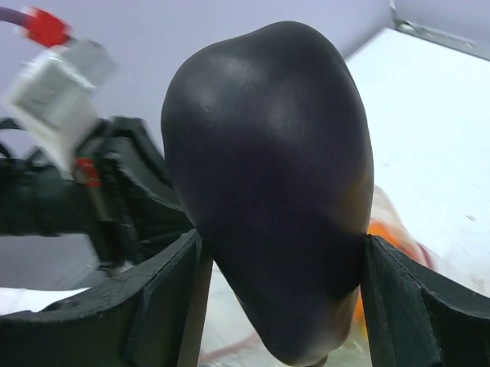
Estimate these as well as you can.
the dark purple eggplant, width
a. 4.3 centimeters
b. 9.2 centimeters
c. 13.4 centimeters
d. 6.3 centimeters
d.
Along the viewing direction, how far away is the dark purple eggplant?
a. 5.4 centimeters
b. 9.9 centimeters
c. 17.9 centimeters
b.
